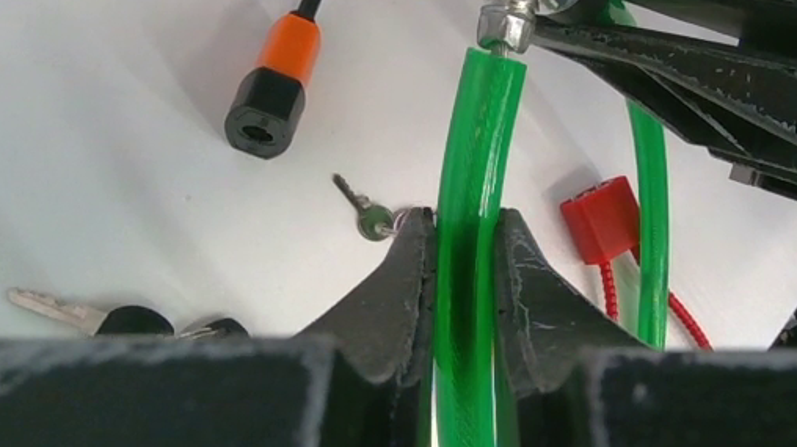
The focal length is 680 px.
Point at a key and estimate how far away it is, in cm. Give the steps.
Pixel: (126, 320)
Edge pixels: (19, 306), (172, 329)
Apparent size = √((172 - 19)² + (329 - 306)²) = 155 px
Real size ≈ 4.9 cm
Distance = focal length × real size / apparent size = 680 × 4.9 / 155 = 21.5 cm
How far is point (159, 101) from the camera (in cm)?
25.7
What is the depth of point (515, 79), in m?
0.132
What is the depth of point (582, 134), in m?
0.330
